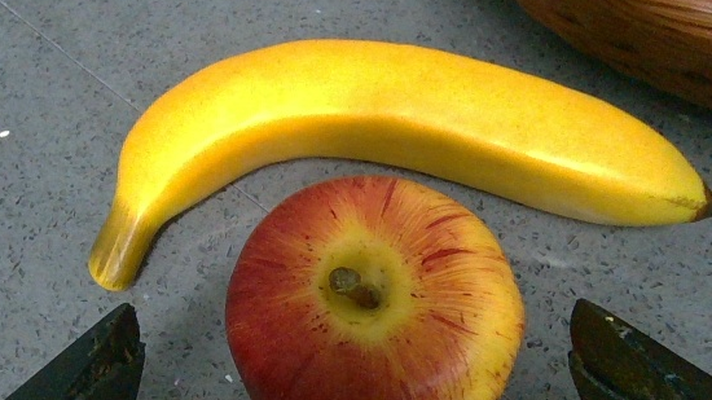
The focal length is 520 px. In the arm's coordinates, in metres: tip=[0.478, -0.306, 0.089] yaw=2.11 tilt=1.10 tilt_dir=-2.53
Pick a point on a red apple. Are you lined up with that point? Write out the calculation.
Red apple: at (377, 317)
Going straight down, the gripper lands at: (343, 317)
Gap right in the image ~ 0.007 m
Gap up in the image ~ -0.001 m
Image right, in the arm's axes = (cos(yaw), sin(yaw)) = (cos(2.11), sin(2.11)) = (-0.513, 0.858)
Image up, in the arm's axes = (-sin(yaw), cos(yaw)) = (-0.858, -0.513)
Move = gap right * image right + gap up * image up = 0.007 * (-0.513, 0.858) + (-0.001) * (-0.858, -0.513) = (-0.003, 0.007) m
New position = tip + move = (0.478, -0.306) + (-0.003, 0.007) = (0.475, -0.299) m
Distance to move = sqrt((-0.003)**2 + 0.007**2) = 0.008 m
Lined up (within 0.02 m)? 0.008 < 0.02, so yes
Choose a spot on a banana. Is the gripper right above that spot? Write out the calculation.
Banana: at (400, 122)
Going straight down, the gripper lands at: (343, 317)
Gap right in the image ~ 0.019 m
Gap up in the image ~ 0.073 m
Image right, in the arm's axes = (cos(yaw), sin(yaw)) = (cos(2.11), sin(2.11)) = (-0.513, 0.858)
Image up, in the arm's axes = (-sin(yaw), cos(yaw)) = (-0.858, -0.513)
Move = gap right * image right + gap up * image up = 0.019 * (-0.513, 0.858) + 0.073 * (-0.858, -0.513) = (-0.072, -0.021) m
New position = tip + move = (0.478, -0.306) + (-0.072, -0.021) = (0.406, -0.327) m
Distance to move = sqrt((-0.072)**2 + (-0.021)**2) = 0.075 m
Lined up (within 0.02 m)? 0.075 >= 0.02, so no
